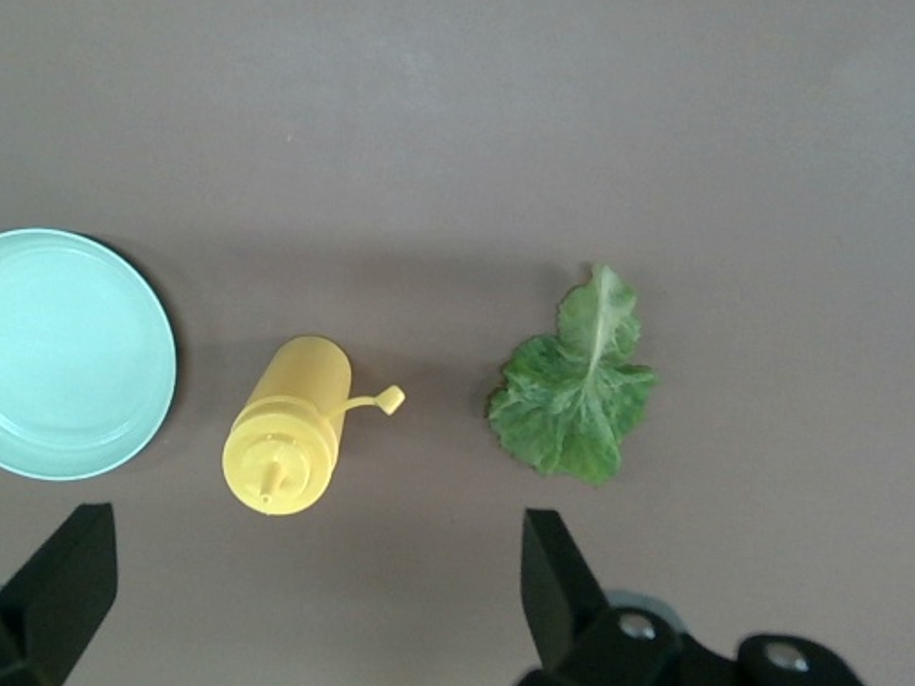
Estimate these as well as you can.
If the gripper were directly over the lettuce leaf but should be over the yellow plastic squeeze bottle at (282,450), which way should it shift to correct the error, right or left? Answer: left
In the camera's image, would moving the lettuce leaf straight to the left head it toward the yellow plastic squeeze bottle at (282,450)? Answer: yes
